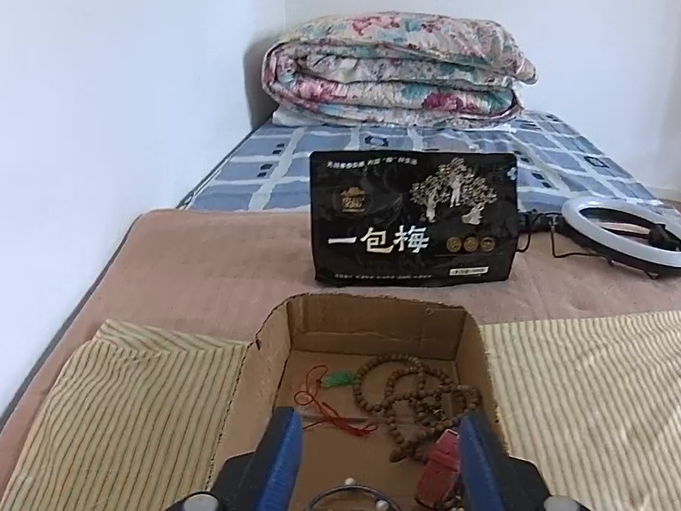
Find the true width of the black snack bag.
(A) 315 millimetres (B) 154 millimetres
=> (B) 154 millimetres
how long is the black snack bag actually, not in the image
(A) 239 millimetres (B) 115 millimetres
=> (A) 239 millimetres
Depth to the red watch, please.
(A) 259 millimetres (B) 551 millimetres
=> (A) 259 millimetres
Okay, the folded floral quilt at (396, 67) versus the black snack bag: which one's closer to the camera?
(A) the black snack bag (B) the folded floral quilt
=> (A) the black snack bag
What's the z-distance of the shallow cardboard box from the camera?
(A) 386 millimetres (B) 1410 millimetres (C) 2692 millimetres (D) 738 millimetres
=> (A) 386 millimetres
